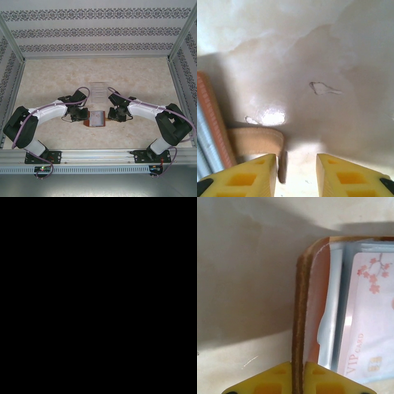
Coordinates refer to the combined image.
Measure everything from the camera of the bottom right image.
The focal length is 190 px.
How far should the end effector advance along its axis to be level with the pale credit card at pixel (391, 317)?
About 4.7 cm.

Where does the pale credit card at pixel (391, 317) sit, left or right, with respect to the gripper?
Hmm, right.

